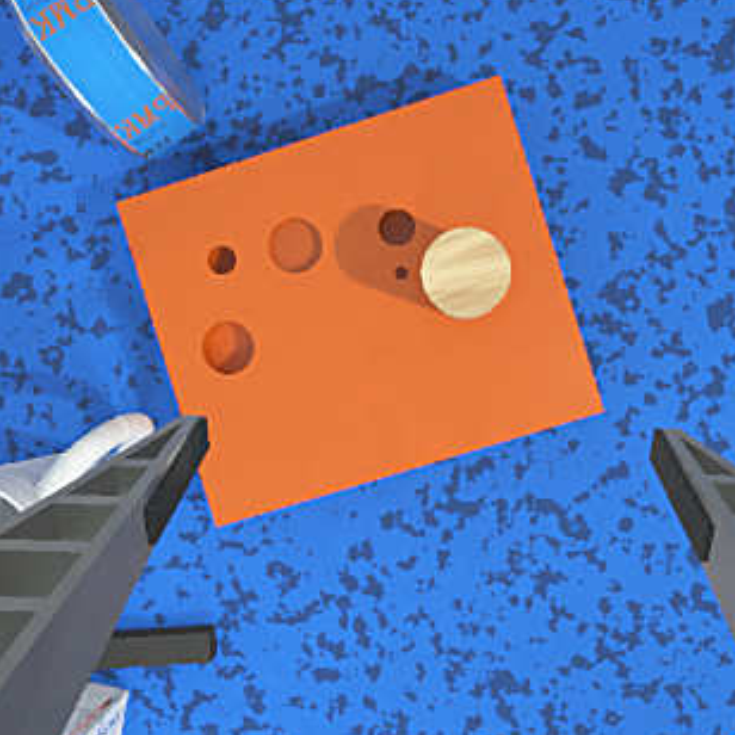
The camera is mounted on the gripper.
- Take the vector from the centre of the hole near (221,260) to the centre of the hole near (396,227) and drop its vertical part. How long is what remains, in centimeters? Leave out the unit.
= 7.7
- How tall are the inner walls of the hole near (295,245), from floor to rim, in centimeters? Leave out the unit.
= 0.5
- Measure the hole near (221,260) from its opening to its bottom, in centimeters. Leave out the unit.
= 1.1
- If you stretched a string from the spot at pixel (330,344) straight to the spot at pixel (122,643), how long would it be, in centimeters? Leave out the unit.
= 17.6
